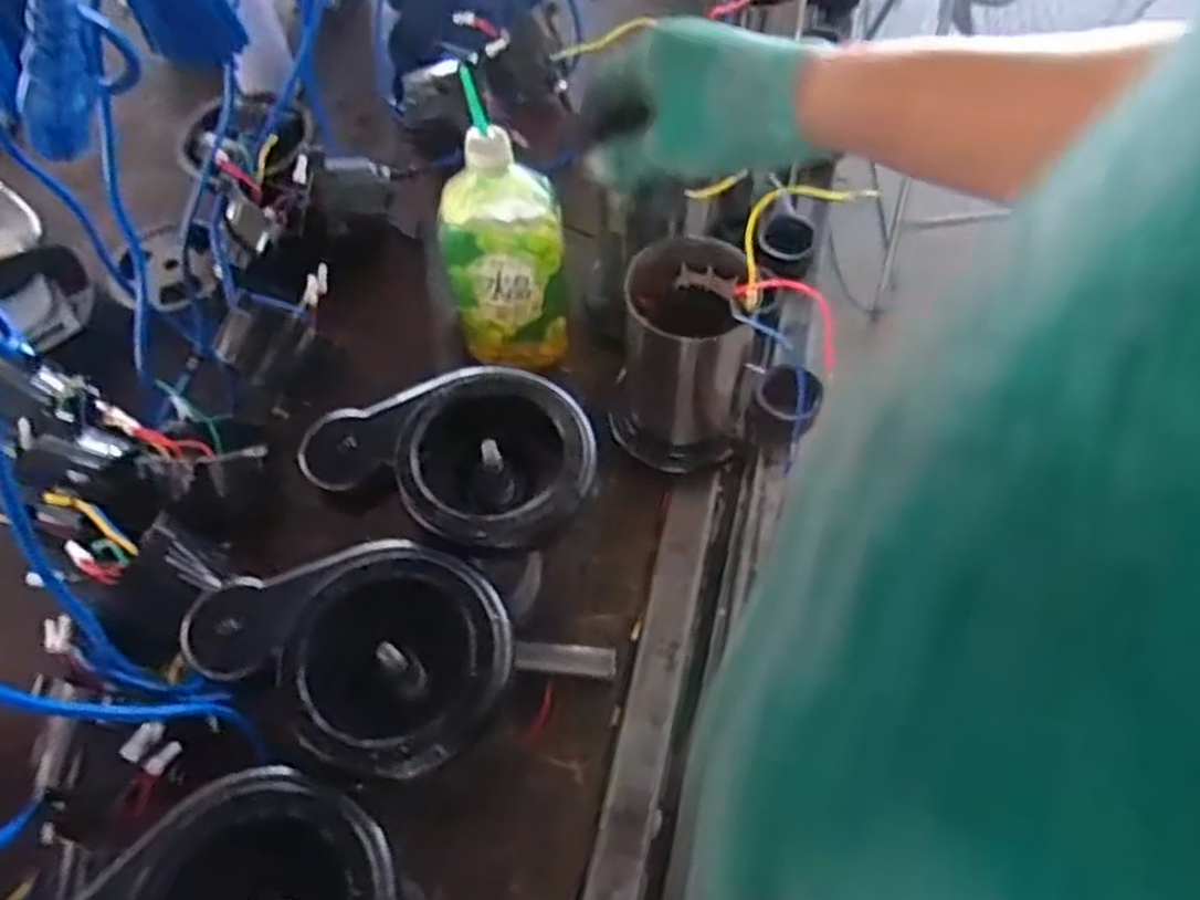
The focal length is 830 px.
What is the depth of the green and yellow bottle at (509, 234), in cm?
66.2
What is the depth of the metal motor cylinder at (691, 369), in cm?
63.2
